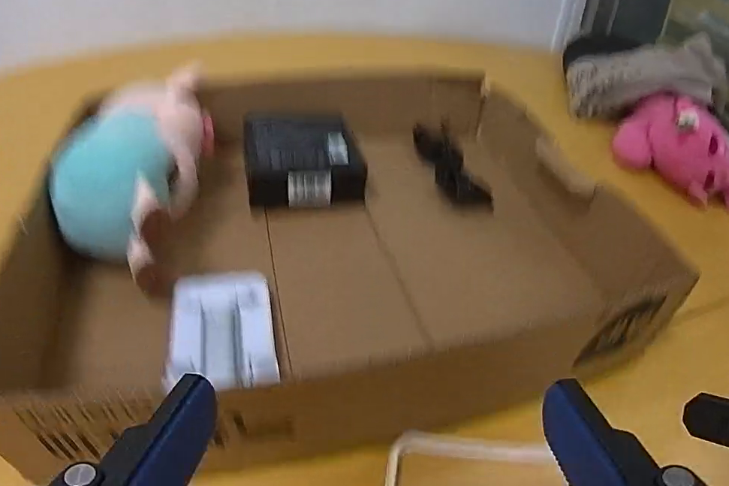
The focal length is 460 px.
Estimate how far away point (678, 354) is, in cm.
32.6
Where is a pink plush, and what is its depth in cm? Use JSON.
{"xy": [670, 135], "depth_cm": 51.6}
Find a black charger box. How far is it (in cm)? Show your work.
Pixel: (302, 162)
Edge pixels: (245, 160), (364, 160)
Apparent size = 364 - 245 = 119 px
Physical size ~ 10.0 cm
Depth = focal length * physical size / apparent size = 460 * 10.0 / 119 = 38.7 cm
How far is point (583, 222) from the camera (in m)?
0.38
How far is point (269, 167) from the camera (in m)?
0.36
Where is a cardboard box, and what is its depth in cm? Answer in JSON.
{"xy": [415, 312], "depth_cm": 32.0}
